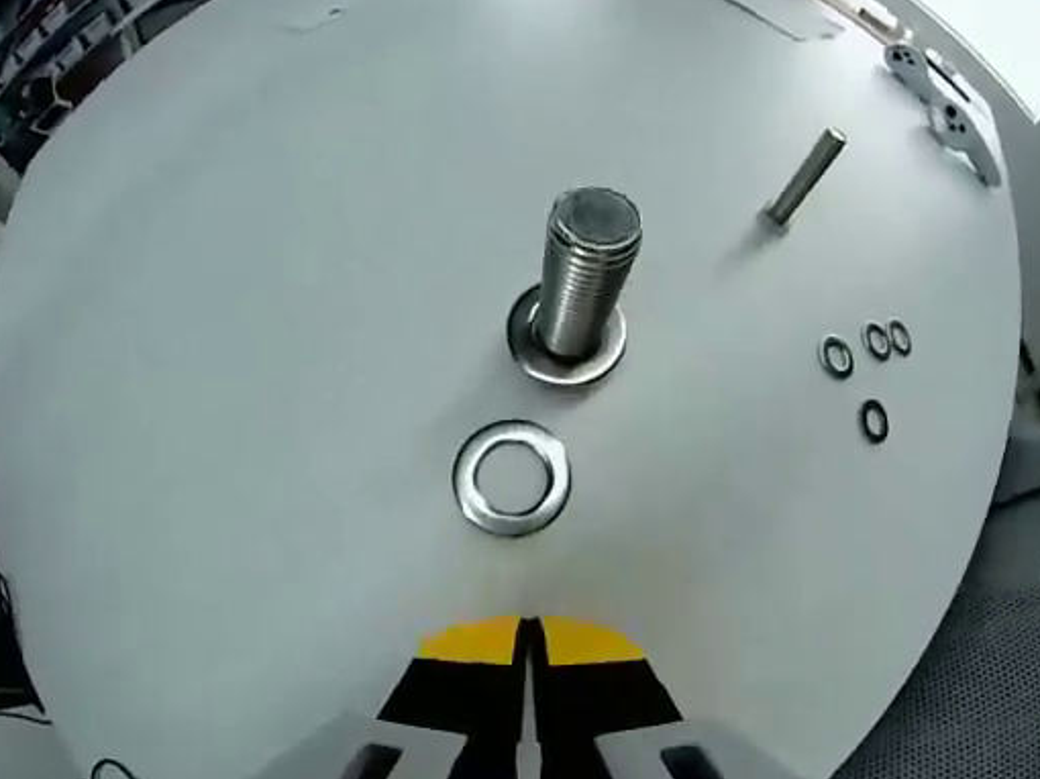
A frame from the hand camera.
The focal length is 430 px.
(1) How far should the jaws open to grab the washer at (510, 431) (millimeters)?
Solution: 36
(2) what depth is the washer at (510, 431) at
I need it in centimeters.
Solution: 13.5
